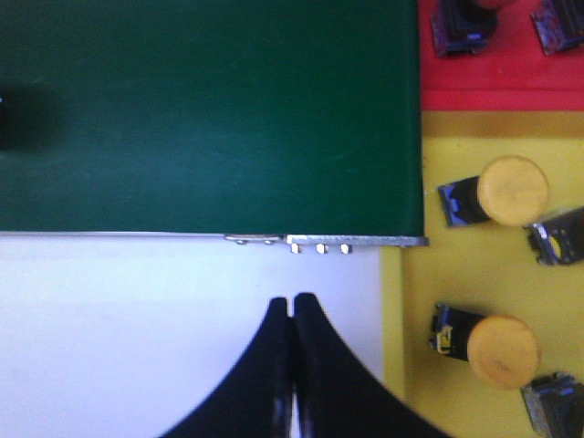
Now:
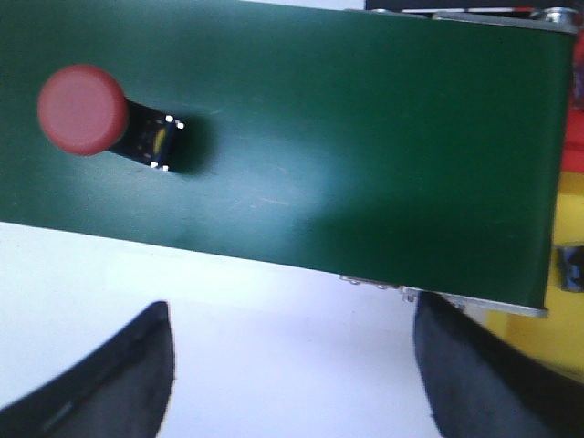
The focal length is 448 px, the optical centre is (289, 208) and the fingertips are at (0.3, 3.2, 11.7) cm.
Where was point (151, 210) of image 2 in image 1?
out of view
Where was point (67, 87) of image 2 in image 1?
out of view
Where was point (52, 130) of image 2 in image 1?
out of view
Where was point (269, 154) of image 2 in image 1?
[100, 119]
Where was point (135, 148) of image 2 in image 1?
out of view
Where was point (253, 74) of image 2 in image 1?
[72, 39]
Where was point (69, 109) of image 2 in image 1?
out of view
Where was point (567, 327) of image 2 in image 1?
[461, 263]
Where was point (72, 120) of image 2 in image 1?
out of view
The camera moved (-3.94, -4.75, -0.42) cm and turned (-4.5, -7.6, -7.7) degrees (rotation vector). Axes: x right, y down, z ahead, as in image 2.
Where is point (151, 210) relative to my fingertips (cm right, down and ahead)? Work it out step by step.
In image 1: out of view, so can't triangulate
Depth ~ 26.0 cm
Right of the camera = (x - centre x) * depth / focal length = (151 - 289) * 26.0 / 448 = -8.0 cm
Down from the camera = (y - centre y) * depth / focal length = (210 - 208) * 26.0 / 448 = 0.1 cm
Offset = (right, down, depth) - fingertips = (-8.0, 0.1, 26.0) - (0.3, 3.2, 11.7) = (-8.3, -3.1, 14.3) cm
Between the fingers? no
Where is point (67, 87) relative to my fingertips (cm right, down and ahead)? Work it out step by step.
In image 1: out of view, so can't triangulate
Depth ~ 18.3 cm
Right of the camera ~ -8.9 cm
Down from the camera ~ -4.9 cm
Offset = (right, down, depth) - fingertips = (-8.9, -4.9, 18.3) - (0.3, 3.2, 11.7) = (-9.2, -8.1, 6.6) cm
Between the fingers? no
